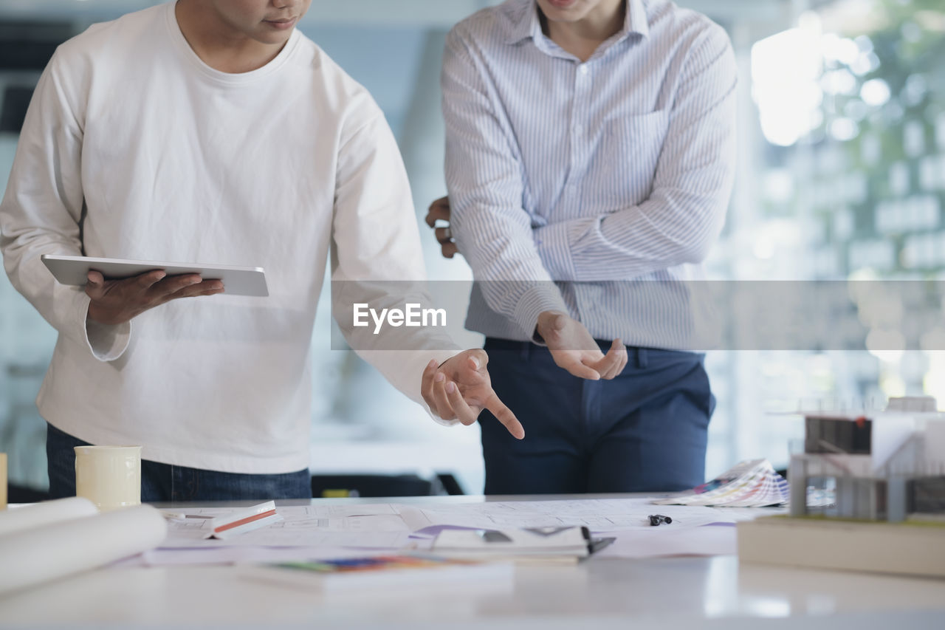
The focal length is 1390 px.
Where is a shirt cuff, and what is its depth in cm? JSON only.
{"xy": [105, 337], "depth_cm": 185.7}
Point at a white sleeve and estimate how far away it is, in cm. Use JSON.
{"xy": [382, 256], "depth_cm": 195.0}
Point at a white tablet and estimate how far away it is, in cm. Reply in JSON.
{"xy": [140, 266], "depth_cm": 168.2}
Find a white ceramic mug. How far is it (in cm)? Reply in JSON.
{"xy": [108, 476], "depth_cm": 159.1}
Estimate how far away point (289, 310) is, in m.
1.965
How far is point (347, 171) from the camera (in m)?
1.998
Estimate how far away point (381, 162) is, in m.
2.008
